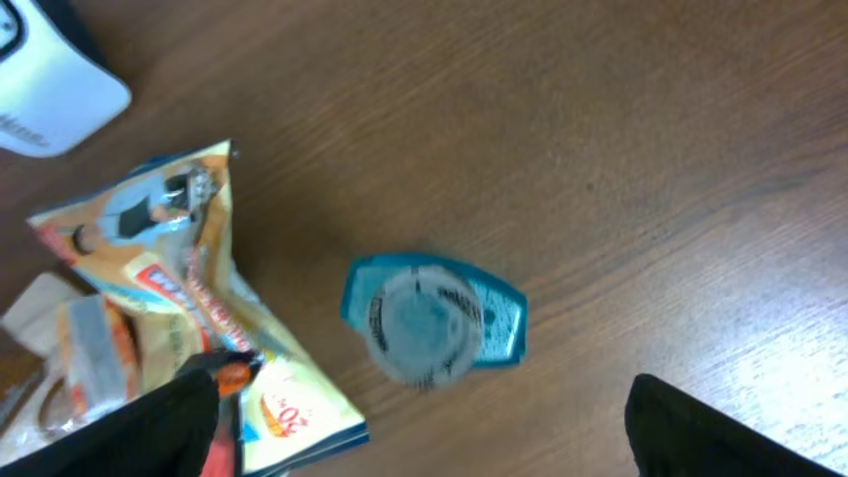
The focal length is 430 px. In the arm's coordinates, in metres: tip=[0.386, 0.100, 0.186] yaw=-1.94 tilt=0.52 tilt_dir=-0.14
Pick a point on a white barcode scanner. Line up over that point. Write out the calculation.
White barcode scanner: at (62, 94)
Going straight down, the gripper lands at: (427, 379)
Error right in the picture ~ -0.260 m
Error up in the picture ~ 0.143 m
Picture right, in the arm's axes = (cos(yaw), sin(yaw)) = (cos(-1.94), sin(-1.94)) = (-0.361, -0.933)
Picture up, in the arm's axes = (-sin(yaw), cos(yaw)) = (0.933, -0.361)
Move = error right * picture right + error up * picture up = -0.260 * (-0.361, -0.933) + 0.143 * (0.933, -0.361) = (0.227, 0.191) m
New position = tip + move = (0.386, 0.100) + (0.227, 0.191) = (0.613, 0.291) m
Distance to move = sqrt(0.227**2 + 0.191**2) = 0.297 m
Lined up already (within 0.02 m)? 0.297 >= 0.02, so no
